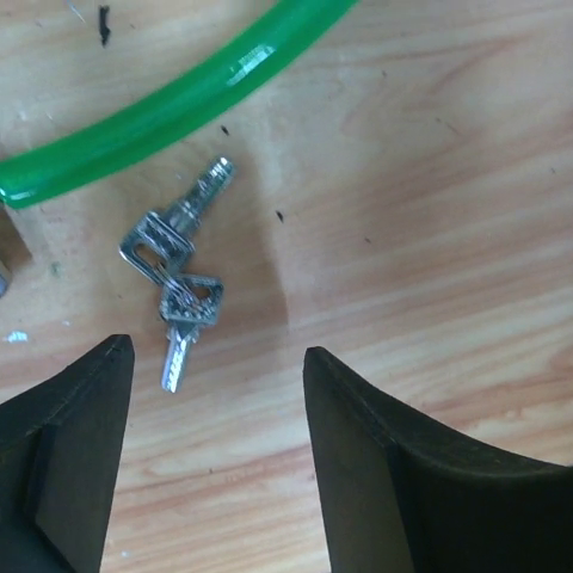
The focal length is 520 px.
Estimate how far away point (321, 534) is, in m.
0.204
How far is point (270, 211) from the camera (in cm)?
15.4
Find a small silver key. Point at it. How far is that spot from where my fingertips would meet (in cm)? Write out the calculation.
Where the fingertips would meet: at (216, 356), depth ≈ 14.9 cm
Small silver key: at (162, 232), depth ≈ 15.0 cm
Ahead = object depth − fingertip depth = 15.0 − 14.9 = 0.1 cm
Right of the fingertips ≈ -1.6 cm
Down from the fingertips ≈ -3.6 cm
Straight-line distance = √(ahead² + right² + down²) = √(0.1² + (-1.6)² + (-3.6)²) = 3.9 cm
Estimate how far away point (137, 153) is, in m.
0.118
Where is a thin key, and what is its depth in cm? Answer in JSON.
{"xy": [183, 333], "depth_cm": 16.2}
